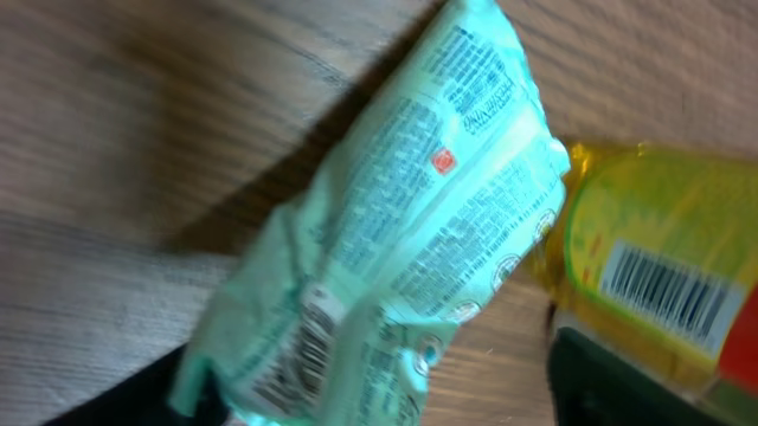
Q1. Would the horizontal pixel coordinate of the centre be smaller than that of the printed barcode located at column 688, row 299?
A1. yes

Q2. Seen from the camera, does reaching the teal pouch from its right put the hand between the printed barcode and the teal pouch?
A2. yes

